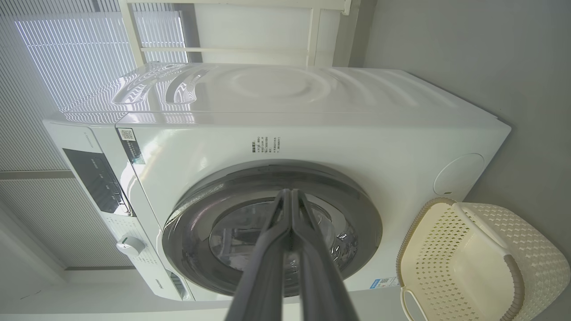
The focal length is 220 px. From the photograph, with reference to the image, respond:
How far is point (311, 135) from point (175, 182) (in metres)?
0.246

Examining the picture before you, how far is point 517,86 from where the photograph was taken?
1.220 ft

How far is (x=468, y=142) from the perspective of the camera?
37.3 centimetres

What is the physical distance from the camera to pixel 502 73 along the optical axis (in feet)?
1.303

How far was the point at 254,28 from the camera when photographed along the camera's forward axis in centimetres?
98.2

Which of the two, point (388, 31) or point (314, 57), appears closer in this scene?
point (388, 31)

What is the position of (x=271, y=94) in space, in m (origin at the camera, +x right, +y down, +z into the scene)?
(-0.022, -0.129, 0.433)

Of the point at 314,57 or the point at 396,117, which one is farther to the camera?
the point at 314,57

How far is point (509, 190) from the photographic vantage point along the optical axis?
15.37 inches

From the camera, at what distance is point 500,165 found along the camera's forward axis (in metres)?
0.409

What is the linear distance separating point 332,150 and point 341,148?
0.049 ft

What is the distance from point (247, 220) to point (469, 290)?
0.525 meters

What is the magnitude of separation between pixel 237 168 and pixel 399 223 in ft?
1.275

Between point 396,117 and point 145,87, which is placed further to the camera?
point 145,87

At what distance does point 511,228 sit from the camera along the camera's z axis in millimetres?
322

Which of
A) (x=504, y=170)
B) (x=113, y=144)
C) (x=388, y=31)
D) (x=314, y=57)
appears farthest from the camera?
(x=314, y=57)

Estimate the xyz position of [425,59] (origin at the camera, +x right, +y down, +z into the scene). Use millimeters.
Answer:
(407, -287, 605)

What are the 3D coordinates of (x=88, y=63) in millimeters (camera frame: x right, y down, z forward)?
(-951, -472, 1037)

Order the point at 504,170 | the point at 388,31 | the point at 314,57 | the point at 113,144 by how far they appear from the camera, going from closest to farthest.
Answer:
the point at 113,144
the point at 504,170
the point at 388,31
the point at 314,57

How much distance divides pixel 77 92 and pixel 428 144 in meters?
1.553

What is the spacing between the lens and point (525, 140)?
1.186 ft

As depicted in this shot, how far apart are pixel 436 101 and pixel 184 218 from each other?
21.65 inches

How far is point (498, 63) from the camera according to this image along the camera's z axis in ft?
1.333
